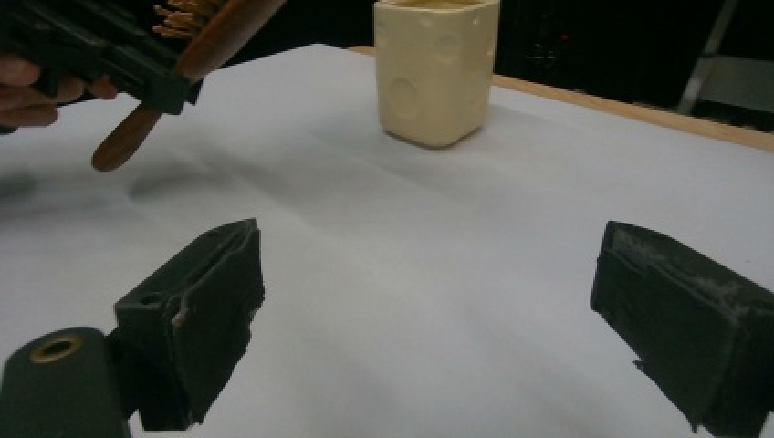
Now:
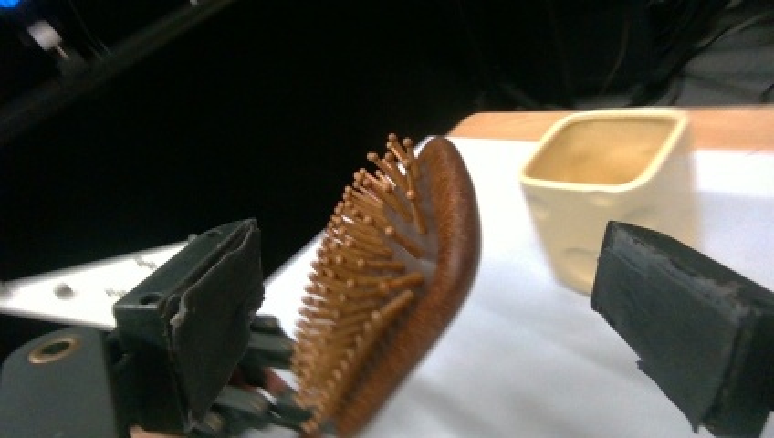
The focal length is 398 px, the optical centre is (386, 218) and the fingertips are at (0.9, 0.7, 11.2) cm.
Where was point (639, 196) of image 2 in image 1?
[455, 23]
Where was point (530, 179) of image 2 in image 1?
[383, 5]
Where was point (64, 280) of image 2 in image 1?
out of view
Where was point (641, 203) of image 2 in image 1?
[453, 30]
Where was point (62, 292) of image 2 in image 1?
out of view
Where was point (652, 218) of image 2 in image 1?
[457, 50]
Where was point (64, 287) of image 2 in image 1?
out of view
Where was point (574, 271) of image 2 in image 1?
[392, 107]
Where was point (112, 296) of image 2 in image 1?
out of view
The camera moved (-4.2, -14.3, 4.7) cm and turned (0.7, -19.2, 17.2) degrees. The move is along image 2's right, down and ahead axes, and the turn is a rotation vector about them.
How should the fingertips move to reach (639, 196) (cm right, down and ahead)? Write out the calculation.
Same point in image 1: (455, 23)
Lens distortion: small
Without the rotation = (455, 23) rotated by (-0.7, 19.2, -17.2) degrees = (534, -23)
Disparity in y = -23 - 196 = -219 px
Pixels from centre = -23 - 218 = -241 px
Depth = (focal length * move down - pixels from centre * move ahead) / disparity = (398 * (-14.3) - (-241) * 4.7) / (-219) = (-5691.4 - (-1132.7)) / (-219) = -4558.7 / (-219) = 20.8 cm
Right of the camera ≈ 13.4 cm
Down from the camera ≈ -1.2 cm
Offset = (right, down, depth) - fingertips = (13.4, -1.2, 20.8) - (0.9, 0.7, 11.2) = (12.5, -1.9, 9.6) cm
Between the fingers? no
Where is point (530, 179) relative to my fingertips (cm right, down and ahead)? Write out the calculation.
Same point in image 1: (383, 5)
Lens distortion: small
Without the rotation = (383, 5) rotated by (-0.7, 19.2, -17.2) degrees = (453, -4)
Disparity in y = -4 - 179 = -183 px
Pixels from centre = -4 - 218 = -222 px
Depth = (focal length * move down - pixels from centre * move ahead) / disparity = (398 * (-14.3) - (-222) * 4.7) / (-183) = (-5691.4 - (-1043.4)) / (-183) = -4648 / (-183) = 25.4 cm
Right of the camera = (x - centre x) * depth / focal length = (530 - 386) * 25.4 / 398 = 9.2 cm
Down from the camera = (y - centre y) * depth / focal length = (179 - 218) * 25.4 / 398 = -2.5 cm
Offset = (right, down, depth) - fingertips = (9.2, -2.5, 25.4) - (0.9, 0.7, 11.2) = (8.3, -3.2, 14.2) cm
Between the fingers? no
